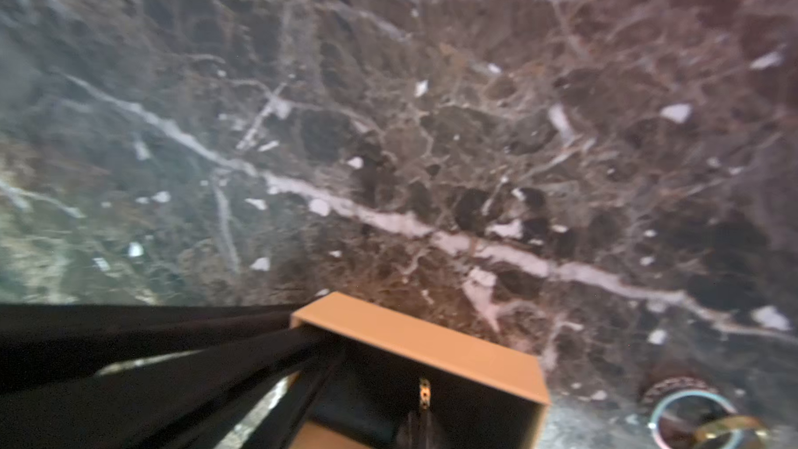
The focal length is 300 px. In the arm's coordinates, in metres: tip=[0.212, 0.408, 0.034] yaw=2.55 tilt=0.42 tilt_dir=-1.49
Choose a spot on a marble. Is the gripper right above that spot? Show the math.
Marble: pixel (561, 170)
Spot straight below the gripper: (422, 413)
Gap right in the image ≈ 0.040 m
Gap up in the image ≈ 0.076 m
Image right, in the arm's axes = (cos(yaw), sin(yaw)) = (cos(2.55), sin(2.55)) = (-0.830, 0.558)
Image up, in the arm's axes = (-sin(yaw), cos(yaw)) = (-0.558, -0.830)
Move = gap right × image right + gap up × image up = 0.040 × (-0.830, 0.558) + 0.076 × (-0.558, -0.830) = (-0.076, -0.041) m
New position = tip + move = (0.212, 0.408) + (-0.076, -0.041) = (0.136, 0.367) m
Length of the move = √((-0.076)² + (-0.041)²) = 0.086 m
Lined up (within 0.02 m)? 0.086 ≥ 0.02, so no
